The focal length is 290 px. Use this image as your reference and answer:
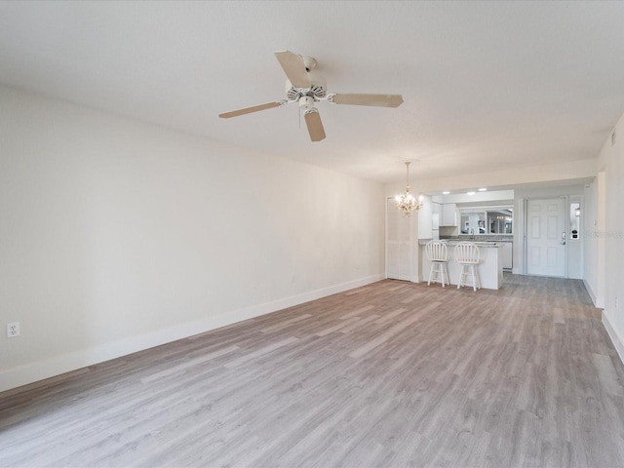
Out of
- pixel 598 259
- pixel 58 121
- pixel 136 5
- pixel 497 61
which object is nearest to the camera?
pixel 136 5

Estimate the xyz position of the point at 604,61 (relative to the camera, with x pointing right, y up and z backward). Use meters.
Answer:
(2.05, 1.21, -2.07)

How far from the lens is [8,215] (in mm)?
2396

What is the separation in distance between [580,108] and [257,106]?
3079 mm

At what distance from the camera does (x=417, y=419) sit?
76.9 inches

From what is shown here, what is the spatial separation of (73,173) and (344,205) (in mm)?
4420

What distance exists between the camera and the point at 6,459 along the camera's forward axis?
1654 millimetres

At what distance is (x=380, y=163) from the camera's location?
515cm

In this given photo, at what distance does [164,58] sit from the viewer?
203 cm

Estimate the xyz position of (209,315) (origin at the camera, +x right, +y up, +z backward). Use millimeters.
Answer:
(-1313, -1040, -3756)

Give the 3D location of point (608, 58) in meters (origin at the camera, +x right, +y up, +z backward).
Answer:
(2.05, 1.21, -2.03)

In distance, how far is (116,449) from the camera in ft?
5.62

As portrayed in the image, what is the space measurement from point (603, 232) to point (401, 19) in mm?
4980

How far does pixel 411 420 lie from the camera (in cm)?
195

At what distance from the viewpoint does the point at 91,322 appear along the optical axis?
281 centimetres

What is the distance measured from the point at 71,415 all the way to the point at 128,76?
250cm

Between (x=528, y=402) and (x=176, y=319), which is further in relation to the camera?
(x=176, y=319)

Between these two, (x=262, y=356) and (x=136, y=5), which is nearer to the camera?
(x=136, y=5)

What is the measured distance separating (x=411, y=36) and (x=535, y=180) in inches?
190

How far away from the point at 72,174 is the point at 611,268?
6.01 meters

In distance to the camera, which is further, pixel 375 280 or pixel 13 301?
pixel 375 280

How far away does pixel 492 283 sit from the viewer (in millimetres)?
6039

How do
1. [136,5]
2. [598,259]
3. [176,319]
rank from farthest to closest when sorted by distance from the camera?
[598,259] → [176,319] → [136,5]
